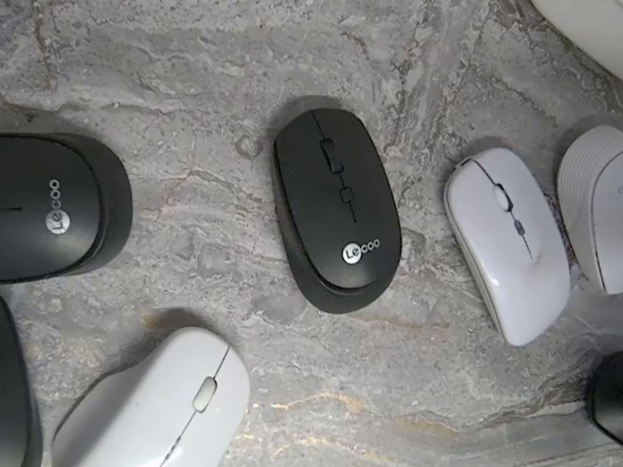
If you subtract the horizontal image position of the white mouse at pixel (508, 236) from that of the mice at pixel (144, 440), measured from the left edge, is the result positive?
no
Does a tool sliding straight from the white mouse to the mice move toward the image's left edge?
yes
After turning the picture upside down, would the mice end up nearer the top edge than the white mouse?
yes
